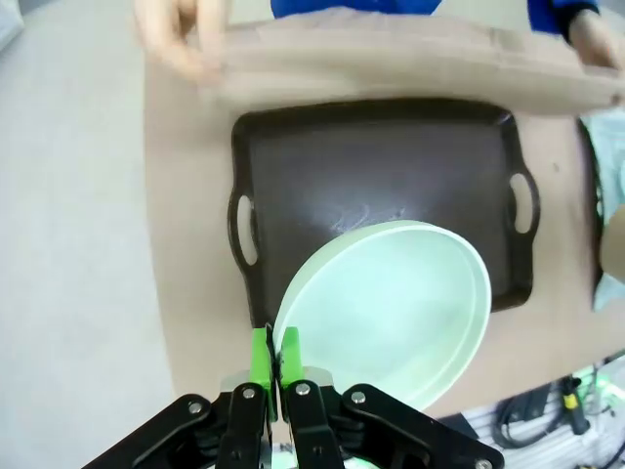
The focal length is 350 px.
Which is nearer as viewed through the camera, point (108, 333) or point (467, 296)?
point (467, 296)

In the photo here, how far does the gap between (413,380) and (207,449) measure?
0.399ft

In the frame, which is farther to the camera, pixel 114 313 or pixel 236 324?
pixel 114 313

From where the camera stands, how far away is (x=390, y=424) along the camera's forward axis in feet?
0.289

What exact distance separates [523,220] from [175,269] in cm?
49.5

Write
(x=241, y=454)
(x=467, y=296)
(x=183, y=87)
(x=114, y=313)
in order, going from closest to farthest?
1. (x=241, y=454)
2. (x=467, y=296)
3. (x=183, y=87)
4. (x=114, y=313)

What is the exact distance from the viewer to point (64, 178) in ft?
2.863

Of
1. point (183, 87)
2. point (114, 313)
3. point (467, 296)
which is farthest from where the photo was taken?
point (114, 313)

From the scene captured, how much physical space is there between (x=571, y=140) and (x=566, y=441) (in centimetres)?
74.7

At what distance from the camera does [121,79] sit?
2.859 ft

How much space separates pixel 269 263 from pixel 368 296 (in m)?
0.279

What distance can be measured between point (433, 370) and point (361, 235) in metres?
0.092

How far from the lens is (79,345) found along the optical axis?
890 mm

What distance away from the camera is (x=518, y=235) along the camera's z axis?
0.447 metres

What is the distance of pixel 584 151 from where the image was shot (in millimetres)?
458

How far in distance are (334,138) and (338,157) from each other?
0.026 m

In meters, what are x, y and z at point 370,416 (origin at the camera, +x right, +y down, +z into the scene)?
(0.019, 0.050, 0.092)

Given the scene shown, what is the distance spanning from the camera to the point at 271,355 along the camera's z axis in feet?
0.427

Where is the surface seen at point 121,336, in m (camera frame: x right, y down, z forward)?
(-0.523, 0.270, 0.896)

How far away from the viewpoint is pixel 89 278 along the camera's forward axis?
0.890 m

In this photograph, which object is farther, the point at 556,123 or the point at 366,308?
the point at 556,123

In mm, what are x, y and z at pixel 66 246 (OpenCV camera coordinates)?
(-700, 14, 882)

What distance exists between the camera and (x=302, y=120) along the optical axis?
428mm
